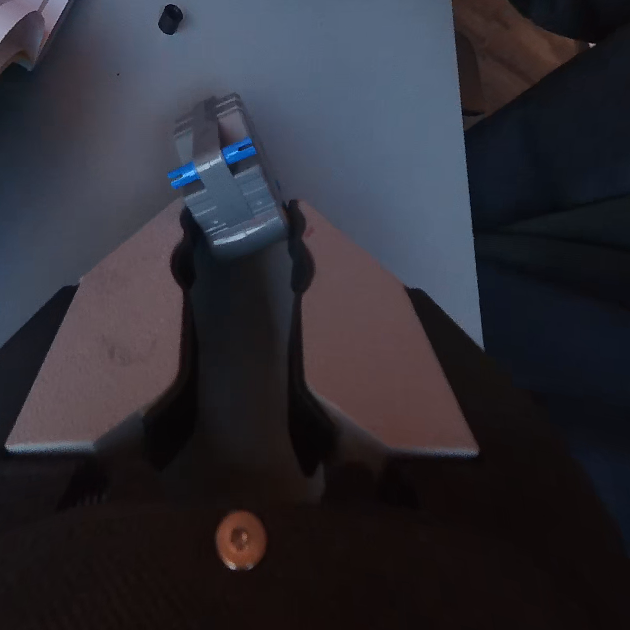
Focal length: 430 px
Estimate how far from the lens the spot at pixel <431, 554> is. Looks like 57 mm.
Is distance camera to the spot at pixel <462, 361> smaller than 120 mm? Yep.
I want to know how far the spot at pixel <78, 98> is from the camera. Its depth is about 121 mm.
